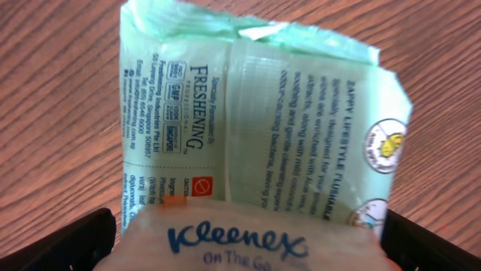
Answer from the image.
Question: Does the pale green packet at pixel (179, 37) lie left or right of the jaws?
Answer: left

Question: Report the depth value at the pale green packet at pixel (179, 37). Report lengths in meters. Leave out the unit.
Answer: 0.058

Question: To aim the TCP right at the pale green packet at pixel (179, 37), is that up or down in the image?
Answer: up

